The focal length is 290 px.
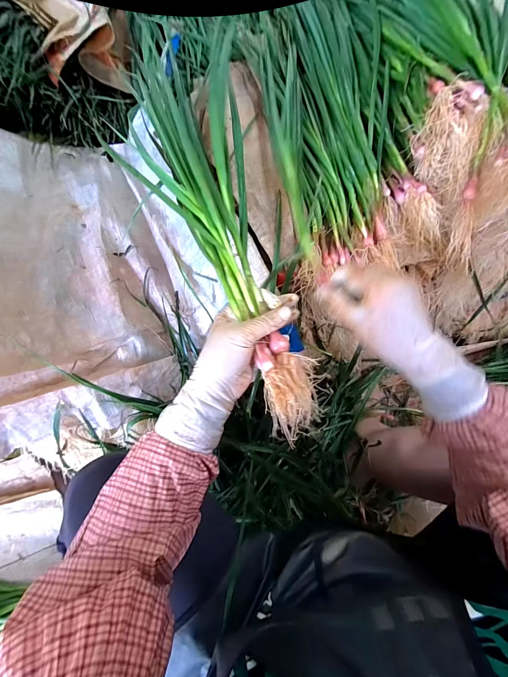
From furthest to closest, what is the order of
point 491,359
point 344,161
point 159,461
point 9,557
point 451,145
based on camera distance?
point 491,359, point 9,557, point 344,161, point 451,145, point 159,461

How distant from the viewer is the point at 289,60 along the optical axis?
50.8 centimetres

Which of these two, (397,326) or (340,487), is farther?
(340,487)

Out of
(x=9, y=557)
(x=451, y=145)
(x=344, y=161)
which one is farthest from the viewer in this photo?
(x=9, y=557)

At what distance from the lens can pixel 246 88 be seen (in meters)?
0.536

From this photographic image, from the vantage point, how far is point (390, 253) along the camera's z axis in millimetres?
446

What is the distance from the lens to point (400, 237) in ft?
1.492

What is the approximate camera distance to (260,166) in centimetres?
46.3

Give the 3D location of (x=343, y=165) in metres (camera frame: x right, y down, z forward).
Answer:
(0.140, -0.270, 0.459)

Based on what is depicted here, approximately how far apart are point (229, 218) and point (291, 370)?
192 mm

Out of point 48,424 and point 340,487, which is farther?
point 340,487

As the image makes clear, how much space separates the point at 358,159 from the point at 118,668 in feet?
1.995

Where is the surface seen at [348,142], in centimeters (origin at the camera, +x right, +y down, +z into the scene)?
(14.7, -30.5, 45.6)

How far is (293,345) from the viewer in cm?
42.2

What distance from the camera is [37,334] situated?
16.91 inches

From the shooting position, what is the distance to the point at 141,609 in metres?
0.228

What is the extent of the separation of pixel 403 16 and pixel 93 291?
64.7 centimetres

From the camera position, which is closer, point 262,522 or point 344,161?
point 344,161

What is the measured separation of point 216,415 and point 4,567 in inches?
23.76

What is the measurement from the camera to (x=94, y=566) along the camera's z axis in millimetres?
249

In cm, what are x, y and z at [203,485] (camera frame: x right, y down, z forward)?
(-5.2, 15.0, 29.9)

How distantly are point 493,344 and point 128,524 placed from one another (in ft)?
2.815

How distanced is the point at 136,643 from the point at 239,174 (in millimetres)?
462
